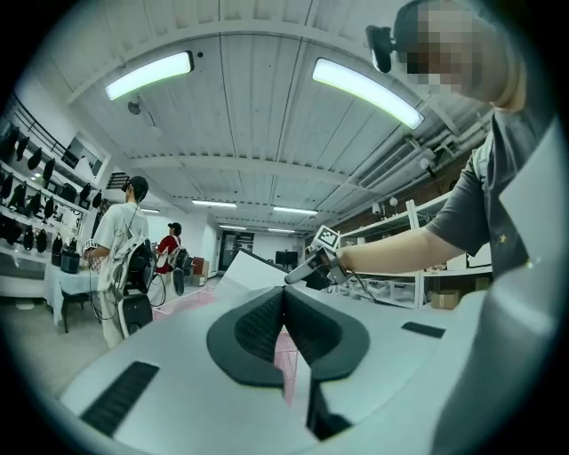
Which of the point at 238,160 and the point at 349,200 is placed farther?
the point at 349,200

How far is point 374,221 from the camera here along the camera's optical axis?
291.2 cm

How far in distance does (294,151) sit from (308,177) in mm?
531

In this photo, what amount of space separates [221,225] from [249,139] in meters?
3.792

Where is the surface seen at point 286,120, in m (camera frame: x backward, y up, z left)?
(-1.486, 1.346, -0.042)

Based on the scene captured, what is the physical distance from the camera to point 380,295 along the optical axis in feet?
5.820

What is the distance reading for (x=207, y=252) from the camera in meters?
4.741

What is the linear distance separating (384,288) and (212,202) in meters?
4.013

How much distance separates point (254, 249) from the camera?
5088mm

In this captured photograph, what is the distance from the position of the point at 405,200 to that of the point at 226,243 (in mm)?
5664

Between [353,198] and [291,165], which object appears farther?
[353,198]

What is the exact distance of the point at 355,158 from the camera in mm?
2028

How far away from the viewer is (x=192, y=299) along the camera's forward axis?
1.191 feet

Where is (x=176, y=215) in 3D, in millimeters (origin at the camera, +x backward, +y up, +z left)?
(-4309, 326, 4064)

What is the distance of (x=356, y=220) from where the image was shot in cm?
357.8

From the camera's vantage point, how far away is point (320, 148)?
1936 mm

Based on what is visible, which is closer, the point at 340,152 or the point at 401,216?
the point at 401,216

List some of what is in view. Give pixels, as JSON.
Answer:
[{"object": "notebook", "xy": [249, 271]}]
